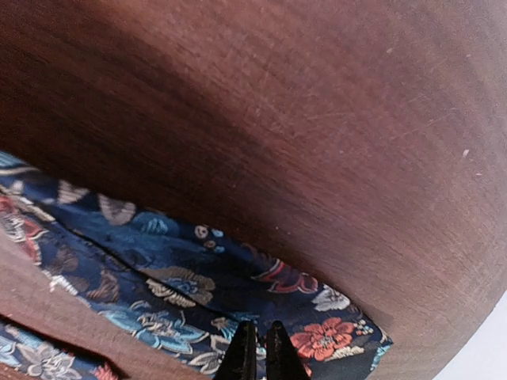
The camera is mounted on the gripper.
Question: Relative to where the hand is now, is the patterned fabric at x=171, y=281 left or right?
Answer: Left for the patterned fabric at x=171, y=281.

